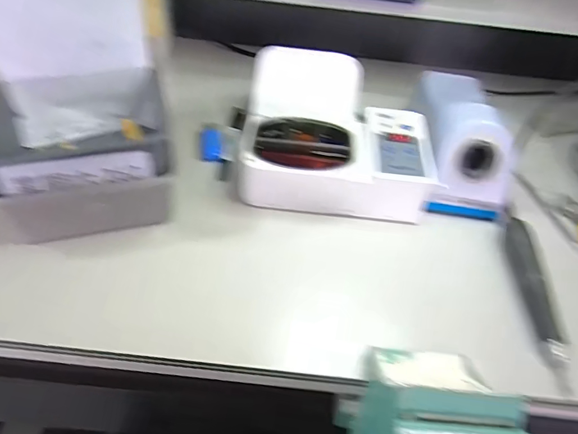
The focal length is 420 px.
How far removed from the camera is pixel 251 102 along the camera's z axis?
50.8 cm

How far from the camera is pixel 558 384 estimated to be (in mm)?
320

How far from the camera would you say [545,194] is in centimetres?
49.3

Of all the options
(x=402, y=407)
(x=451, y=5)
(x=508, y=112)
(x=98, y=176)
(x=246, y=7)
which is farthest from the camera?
(x=246, y=7)

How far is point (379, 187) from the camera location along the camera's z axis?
0.428 metres

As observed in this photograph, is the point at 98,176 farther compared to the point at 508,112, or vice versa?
the point at 508,112

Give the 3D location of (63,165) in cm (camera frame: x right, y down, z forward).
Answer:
(-18.0, -4.1, 33.5)

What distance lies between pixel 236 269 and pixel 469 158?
26.6 centimetres

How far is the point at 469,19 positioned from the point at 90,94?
0.486 metres

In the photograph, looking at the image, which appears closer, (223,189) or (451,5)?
(223,189)

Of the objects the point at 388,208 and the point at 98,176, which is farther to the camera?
the point at 388,208

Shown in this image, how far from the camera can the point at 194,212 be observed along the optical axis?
44.2cm

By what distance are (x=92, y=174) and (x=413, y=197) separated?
30.0cm

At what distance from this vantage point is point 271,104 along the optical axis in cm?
50.7

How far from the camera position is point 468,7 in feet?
1.839

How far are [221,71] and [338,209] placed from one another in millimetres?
379

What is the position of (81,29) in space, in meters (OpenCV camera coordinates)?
(-0.214, -0.194, 0.434)

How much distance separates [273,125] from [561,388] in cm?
35.1

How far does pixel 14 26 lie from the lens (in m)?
0.408

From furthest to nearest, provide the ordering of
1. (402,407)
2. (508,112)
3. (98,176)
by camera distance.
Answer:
(508,112)
(98,176)
(402,407)

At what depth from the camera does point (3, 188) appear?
0.327 meters

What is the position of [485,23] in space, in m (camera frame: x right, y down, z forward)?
(0.260, -0.256, 0.557)

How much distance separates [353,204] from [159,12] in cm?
37.3
